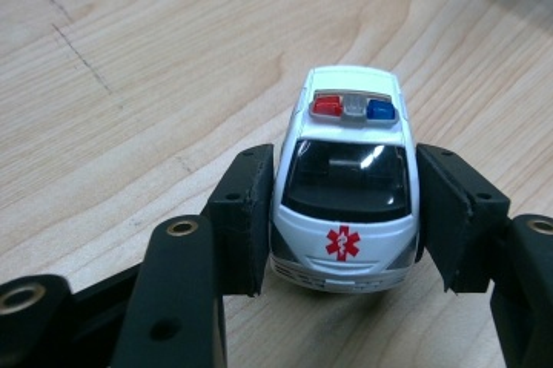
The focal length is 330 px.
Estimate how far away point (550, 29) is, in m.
0.172
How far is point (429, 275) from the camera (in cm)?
10.7
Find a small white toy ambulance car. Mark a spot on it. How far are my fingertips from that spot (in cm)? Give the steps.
Where the fingertips would meet: at (340, 169), depth ≈ 10.8 cm
Small white toy ambulance car: at (349, 180), depth ≈ 8.6 cm
Ahead = object depth - fingertip depth = 8.6 - 10.8 = -2.2 cm
Right of the fingertips ≈ 0.1 cm
Down from the fingertips ≈ 0.4 cm
Distance = √(ahead² + right² + down²) = √((-2.2)² + 0.1² + 0.4²) = 2.2 cm
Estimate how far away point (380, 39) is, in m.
0.164
